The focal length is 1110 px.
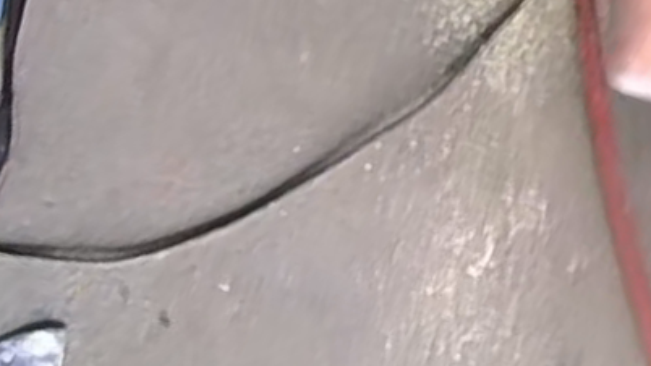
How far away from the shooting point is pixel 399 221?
832 mm

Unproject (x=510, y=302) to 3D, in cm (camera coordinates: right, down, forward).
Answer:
(13.6, 8.8, 82.4)

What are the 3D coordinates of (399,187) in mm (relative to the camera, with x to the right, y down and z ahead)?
(55, 3, 838)

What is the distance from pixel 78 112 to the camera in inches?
32.48

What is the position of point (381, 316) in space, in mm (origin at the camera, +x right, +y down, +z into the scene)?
(41, 98, 816)

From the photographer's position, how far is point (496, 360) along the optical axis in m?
0.812

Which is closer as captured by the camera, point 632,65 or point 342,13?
point 632,65

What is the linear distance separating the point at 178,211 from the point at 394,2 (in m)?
0.235

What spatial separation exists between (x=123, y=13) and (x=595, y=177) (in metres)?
0.379

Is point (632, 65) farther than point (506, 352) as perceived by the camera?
No

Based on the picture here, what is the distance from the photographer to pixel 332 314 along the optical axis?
0.812m

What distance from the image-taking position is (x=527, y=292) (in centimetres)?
82.6

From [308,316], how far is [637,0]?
0.583m

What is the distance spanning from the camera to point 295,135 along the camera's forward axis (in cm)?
84.9

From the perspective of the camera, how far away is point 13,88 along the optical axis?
835 millimetres

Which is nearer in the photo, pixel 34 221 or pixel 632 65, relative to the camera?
pixel 632 65

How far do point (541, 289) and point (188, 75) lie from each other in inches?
12.15

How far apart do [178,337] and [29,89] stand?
220 mm

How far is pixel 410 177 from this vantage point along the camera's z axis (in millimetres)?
841

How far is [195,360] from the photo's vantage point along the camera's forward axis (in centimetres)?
79.4

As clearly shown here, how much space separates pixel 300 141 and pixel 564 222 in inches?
8.14
